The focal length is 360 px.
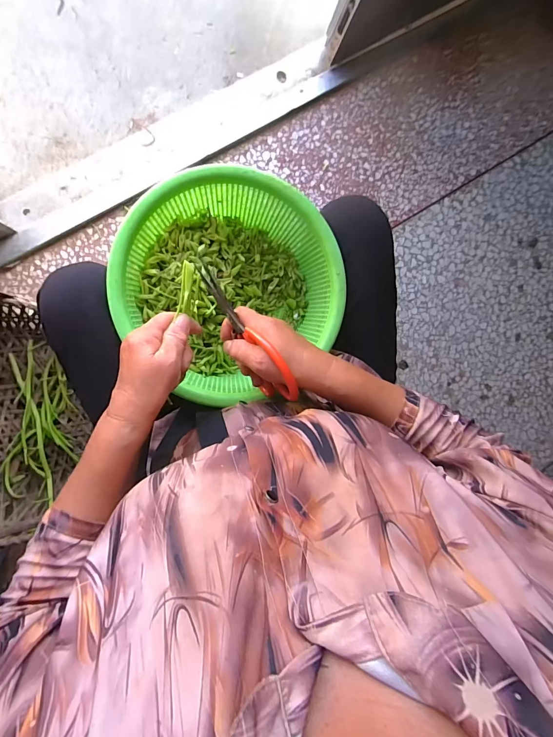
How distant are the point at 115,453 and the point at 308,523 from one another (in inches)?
7.43

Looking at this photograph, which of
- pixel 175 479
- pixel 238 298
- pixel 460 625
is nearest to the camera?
pixel 460 625

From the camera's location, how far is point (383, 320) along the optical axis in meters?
0.503

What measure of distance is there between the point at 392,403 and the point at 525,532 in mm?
167

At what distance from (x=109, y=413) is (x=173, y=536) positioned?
14.2cm

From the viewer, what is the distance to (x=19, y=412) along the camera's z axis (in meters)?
0.762

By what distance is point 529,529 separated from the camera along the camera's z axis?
23.7 centimetres

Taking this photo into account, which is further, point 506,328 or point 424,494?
point 506,328

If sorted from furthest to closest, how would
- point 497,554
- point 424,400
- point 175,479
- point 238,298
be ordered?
1. point 238,298
2. point 424,400
3. point 175,479
4. point 497,554

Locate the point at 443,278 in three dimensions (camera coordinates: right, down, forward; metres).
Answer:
(0.448, -0.243, 0.954)

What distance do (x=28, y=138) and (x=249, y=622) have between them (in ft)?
3.304

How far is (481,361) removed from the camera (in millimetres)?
1003

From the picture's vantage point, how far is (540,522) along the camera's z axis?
240mm

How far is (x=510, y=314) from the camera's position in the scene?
1.010 metres

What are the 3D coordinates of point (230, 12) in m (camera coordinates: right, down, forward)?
(-0.107, -0.834, 0.832)

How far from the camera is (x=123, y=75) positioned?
794 mm

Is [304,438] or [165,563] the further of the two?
[304,438]

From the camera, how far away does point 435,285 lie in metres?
0.955

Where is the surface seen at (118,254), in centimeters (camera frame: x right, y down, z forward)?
(-18.1, -13.0, 40.6)

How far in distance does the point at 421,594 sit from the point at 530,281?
1091 millimetres

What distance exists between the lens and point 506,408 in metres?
1.040

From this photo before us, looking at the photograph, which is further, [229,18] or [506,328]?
[506,328]

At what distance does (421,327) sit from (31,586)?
0.938 m
